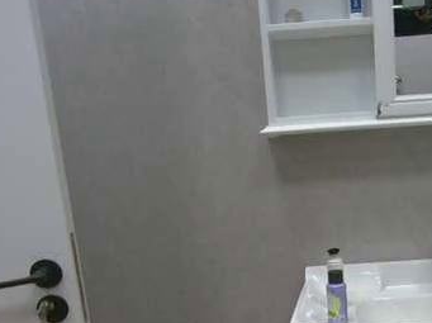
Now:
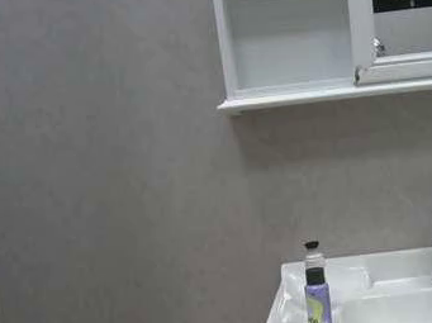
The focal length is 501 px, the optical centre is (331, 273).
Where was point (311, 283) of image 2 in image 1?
[332, 282]
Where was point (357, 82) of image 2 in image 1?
[379, 116]
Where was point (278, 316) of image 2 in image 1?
[301, 310]
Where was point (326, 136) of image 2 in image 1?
[350, 158]
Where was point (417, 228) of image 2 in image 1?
[425, 242]
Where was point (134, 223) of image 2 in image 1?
[182, 225]
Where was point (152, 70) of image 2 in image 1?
[205, 96]
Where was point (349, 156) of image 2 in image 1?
[369, 176]
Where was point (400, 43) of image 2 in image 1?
[419, 78]
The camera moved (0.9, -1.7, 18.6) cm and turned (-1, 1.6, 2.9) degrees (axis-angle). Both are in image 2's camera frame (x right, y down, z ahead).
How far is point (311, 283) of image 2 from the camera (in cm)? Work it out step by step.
Same point in image 1: (332, 282)
Lens distortion: small
Corrected for the turn = (332, 282) rotated by (1, -1.6, -2.9) degrees = (318, 274)
Parallax in y = 274 − 283 = -9 px, too small to triangulate
Estimated depth ≈ 89.4 cm
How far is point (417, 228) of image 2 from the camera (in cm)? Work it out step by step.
Same point in image 1: (425, 242)
Lens distortion: small
Corrected for the turn = (425, 242) rotated by (1, -1.6, -2.9) degrees = (409, 229)
Parallax in x = 409 − 417 = -8 px, too small to triangulate
Estimated depth ≈ 122.7 cm
